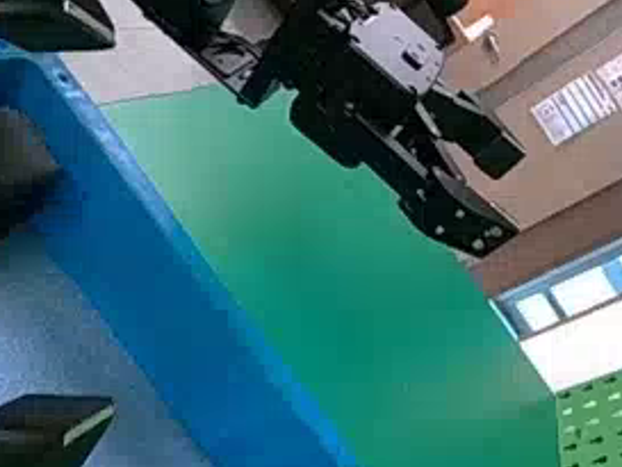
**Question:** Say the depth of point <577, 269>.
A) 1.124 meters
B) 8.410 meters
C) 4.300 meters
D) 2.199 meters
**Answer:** D) 2.199 meters

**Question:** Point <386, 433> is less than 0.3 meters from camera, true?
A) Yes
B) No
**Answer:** B) No

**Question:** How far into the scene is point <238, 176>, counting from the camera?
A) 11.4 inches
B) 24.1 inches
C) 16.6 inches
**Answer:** B) 24.1 inches

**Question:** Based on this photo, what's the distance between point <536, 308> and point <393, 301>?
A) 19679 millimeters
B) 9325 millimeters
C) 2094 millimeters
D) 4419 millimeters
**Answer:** C) 2094 millimeters

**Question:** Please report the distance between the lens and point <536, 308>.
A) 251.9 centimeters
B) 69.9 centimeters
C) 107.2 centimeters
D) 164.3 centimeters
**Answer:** A) 251.9 centimeters

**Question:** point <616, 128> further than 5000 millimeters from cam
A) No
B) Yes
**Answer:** A) No

